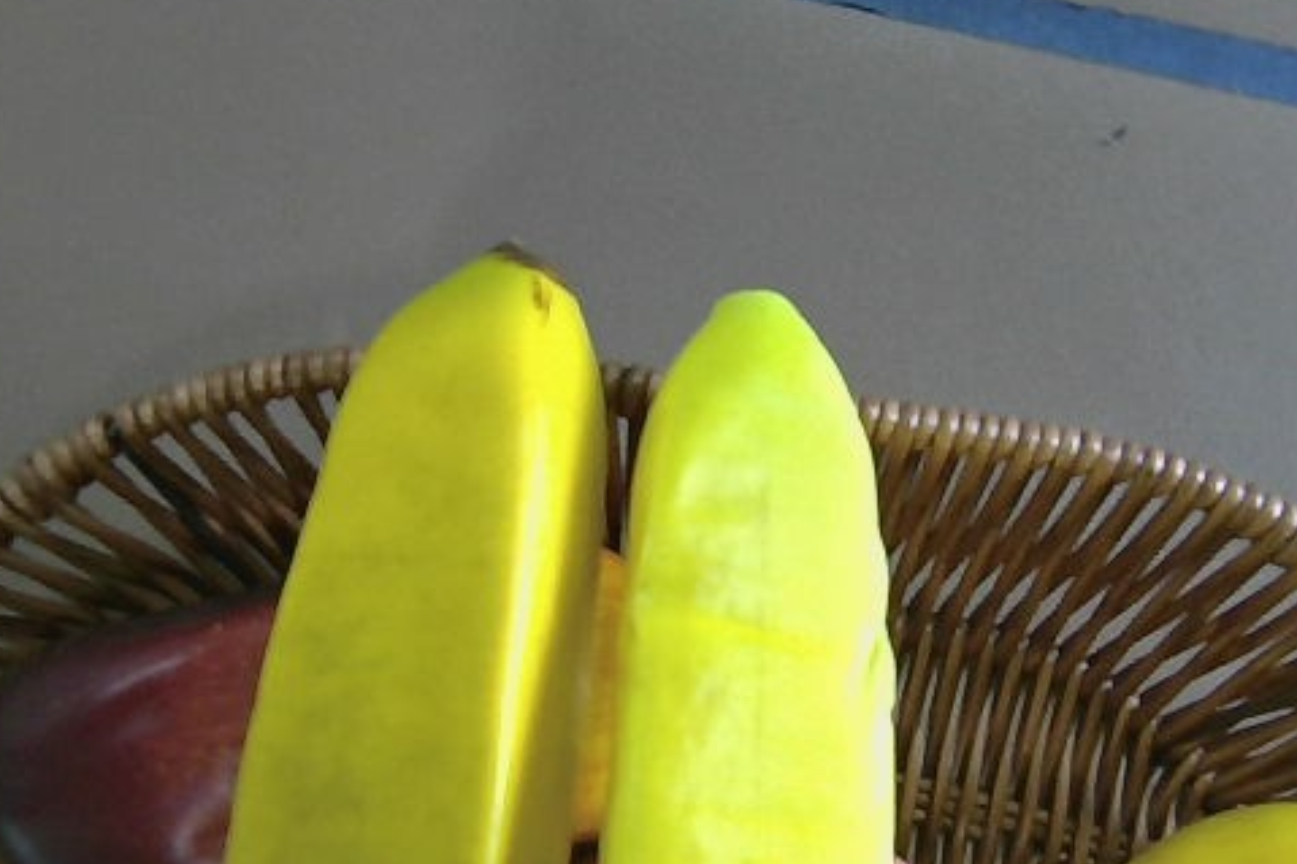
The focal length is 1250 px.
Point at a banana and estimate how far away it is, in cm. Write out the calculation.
Location: (402, 813)
Opposite edges: (246, 744), (573, 773)
Apparent span = sqrt((573 - 246)**2 + (773 - 744)**2) = 328 px
Actual span ~ 4.0 cm
Distance = focal length * actual span / apparent span = 1250 * 4.0 / 328 = 15.2 cm
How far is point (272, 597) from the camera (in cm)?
19.1
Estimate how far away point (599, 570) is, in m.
0.16
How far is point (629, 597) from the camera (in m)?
0.15
